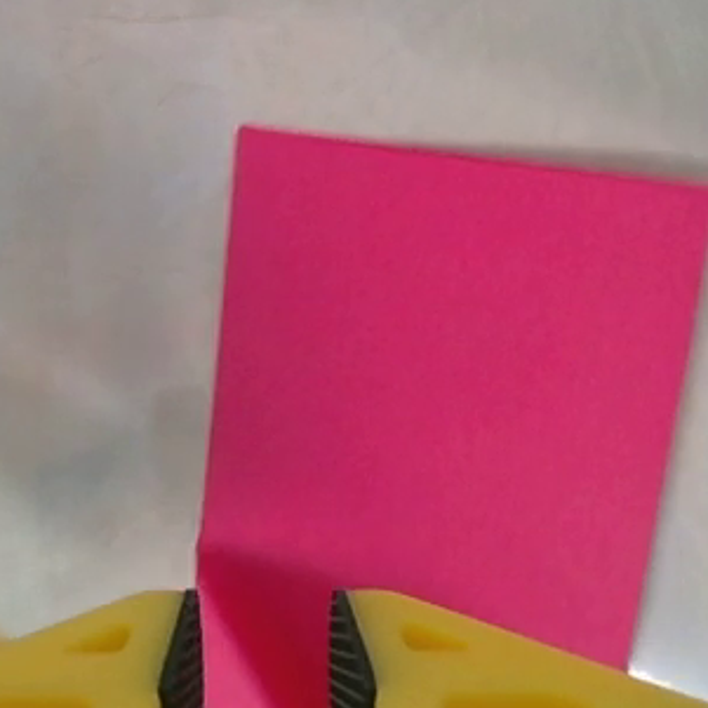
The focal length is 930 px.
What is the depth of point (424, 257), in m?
0.177
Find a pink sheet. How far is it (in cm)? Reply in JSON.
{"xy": [457, 330], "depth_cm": 17.5}
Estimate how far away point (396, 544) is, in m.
0.188
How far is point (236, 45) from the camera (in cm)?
19.5
